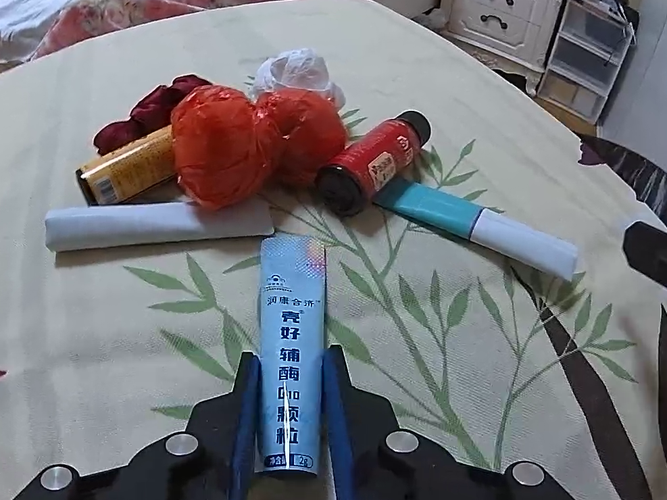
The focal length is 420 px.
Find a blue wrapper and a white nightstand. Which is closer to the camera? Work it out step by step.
Blue wrapper: pixel (293, 263), depth ≈ 14.5 cm
White nightstand: pixel (500, 11), depth ≈ 134.3 cm
Compare the depths: 14.5 < 134.3
Answer: blue wrapper
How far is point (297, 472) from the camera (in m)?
0.10
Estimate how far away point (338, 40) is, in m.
0.29
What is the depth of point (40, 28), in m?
0.46
